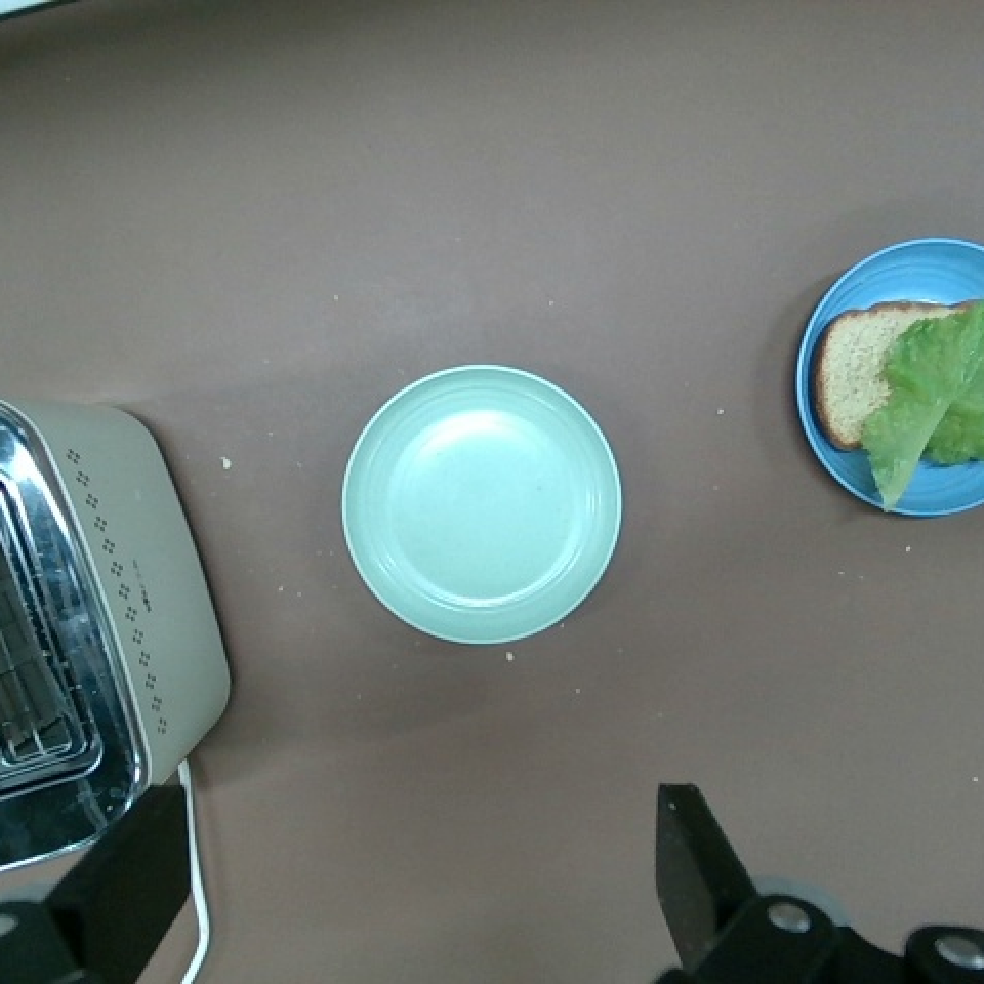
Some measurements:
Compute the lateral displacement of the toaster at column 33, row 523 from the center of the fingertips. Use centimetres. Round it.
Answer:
left 22 centimetres
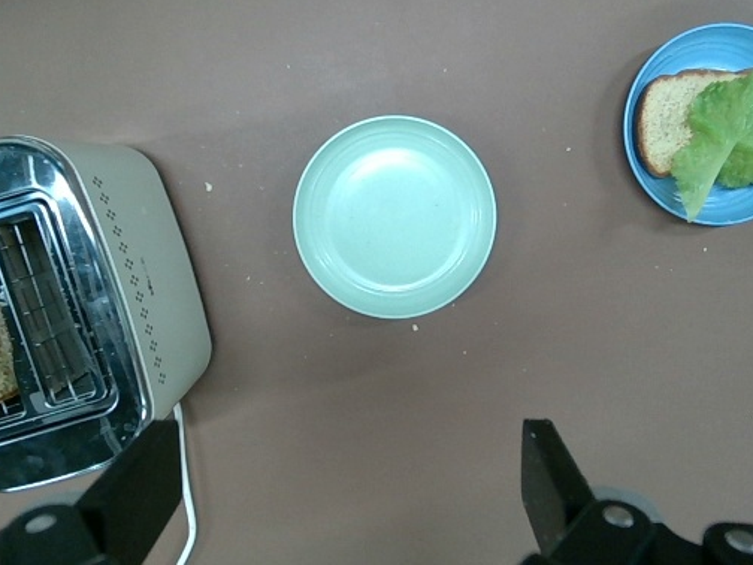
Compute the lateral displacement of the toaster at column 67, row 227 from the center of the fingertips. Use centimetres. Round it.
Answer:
left 22 centimetres
